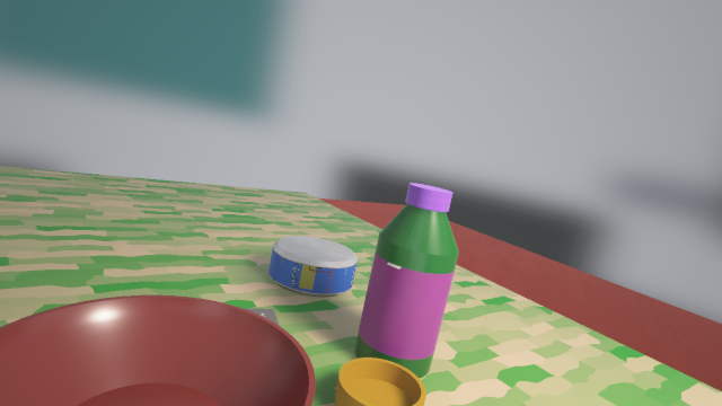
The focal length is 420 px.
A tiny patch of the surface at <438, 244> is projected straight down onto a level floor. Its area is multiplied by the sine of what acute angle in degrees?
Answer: 31
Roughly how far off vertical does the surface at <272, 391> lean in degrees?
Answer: 44
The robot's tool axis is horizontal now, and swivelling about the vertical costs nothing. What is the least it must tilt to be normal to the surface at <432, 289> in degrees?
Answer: 0
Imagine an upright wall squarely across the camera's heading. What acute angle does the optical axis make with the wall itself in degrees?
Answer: 81
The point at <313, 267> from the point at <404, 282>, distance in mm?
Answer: 128
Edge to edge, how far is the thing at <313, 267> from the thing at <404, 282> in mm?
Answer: 70
